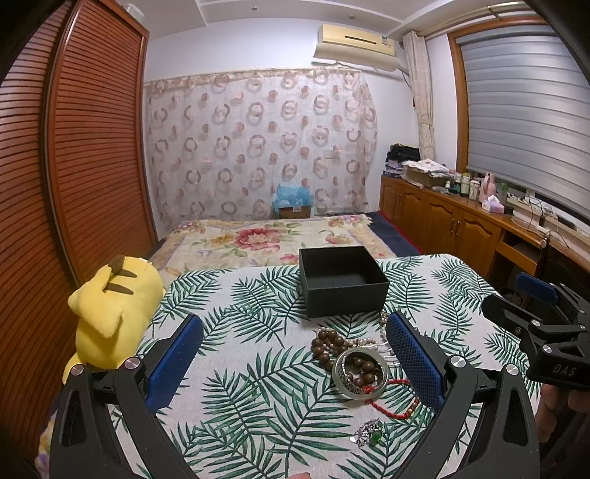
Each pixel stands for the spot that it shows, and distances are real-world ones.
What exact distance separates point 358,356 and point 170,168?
227.6cm

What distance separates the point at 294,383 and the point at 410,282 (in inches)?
11.84

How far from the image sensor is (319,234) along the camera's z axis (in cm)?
134.9

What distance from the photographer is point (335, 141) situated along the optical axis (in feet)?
6.661

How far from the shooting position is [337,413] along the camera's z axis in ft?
0.645

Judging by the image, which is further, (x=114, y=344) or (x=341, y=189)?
(x=341, y=189)

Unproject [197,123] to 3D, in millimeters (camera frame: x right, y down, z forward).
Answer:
(-918, -1193, 1752)

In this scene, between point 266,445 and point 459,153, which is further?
point 459,153

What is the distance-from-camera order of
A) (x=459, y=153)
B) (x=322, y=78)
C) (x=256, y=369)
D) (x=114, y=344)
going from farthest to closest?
1. (x=322, y=78)
2. (x=459, y=153)
3. (x=114, y=344)
4. (x=256, y=369)

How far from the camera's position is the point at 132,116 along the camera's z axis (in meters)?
0.838

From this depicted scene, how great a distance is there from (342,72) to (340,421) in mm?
2522

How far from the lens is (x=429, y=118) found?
1673 mm

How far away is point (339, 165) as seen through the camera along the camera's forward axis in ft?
7.000

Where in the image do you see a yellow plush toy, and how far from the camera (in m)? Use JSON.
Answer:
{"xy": [111, 310], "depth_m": 0.409}

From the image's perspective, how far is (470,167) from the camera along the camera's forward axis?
148.4cm

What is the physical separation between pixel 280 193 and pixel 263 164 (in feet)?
1.115

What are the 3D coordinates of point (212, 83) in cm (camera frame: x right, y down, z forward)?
(-77.4, -157.7, 160.6)

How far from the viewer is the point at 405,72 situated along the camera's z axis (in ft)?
5.630
